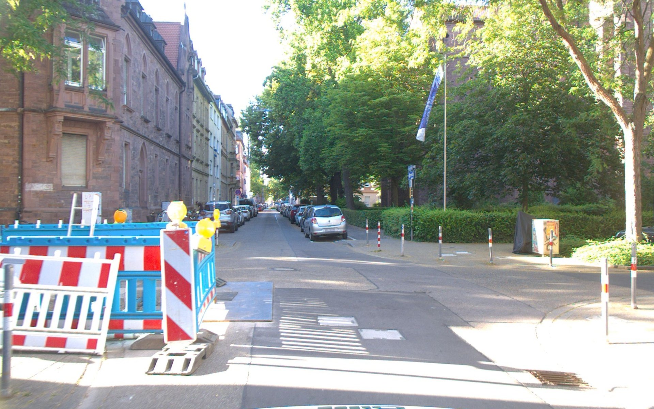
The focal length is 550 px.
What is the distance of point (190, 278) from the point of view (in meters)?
5.22

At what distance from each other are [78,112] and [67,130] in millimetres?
1169

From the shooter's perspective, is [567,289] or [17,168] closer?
[567,289]

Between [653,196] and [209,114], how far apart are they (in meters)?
40.6

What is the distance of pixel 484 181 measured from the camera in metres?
25.8

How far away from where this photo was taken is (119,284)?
9.83m

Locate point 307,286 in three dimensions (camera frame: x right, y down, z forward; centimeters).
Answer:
(-43, 143, 973)

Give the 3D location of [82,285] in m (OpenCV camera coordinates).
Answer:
(-2.55, 0.82, 5.61)

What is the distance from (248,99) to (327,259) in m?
50.0

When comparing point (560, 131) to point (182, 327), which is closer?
point (182, 327)

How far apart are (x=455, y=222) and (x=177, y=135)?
77.9ft

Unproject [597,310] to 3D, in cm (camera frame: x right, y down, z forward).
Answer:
(406, 160, 842)

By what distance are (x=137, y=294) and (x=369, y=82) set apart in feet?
82.9

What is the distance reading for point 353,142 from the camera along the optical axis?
32.0m

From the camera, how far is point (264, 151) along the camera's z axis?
6461cm

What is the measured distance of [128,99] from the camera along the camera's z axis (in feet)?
83.4

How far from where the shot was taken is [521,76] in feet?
76.6

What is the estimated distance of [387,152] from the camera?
3160 cm

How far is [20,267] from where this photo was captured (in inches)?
223

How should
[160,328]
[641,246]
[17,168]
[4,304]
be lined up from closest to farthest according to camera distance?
[4,304], [160,328], [641,246], [17,168]

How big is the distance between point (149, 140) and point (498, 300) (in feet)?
78.5

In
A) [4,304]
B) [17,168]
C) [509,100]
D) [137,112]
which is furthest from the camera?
[137,112]

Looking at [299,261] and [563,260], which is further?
[563,260]
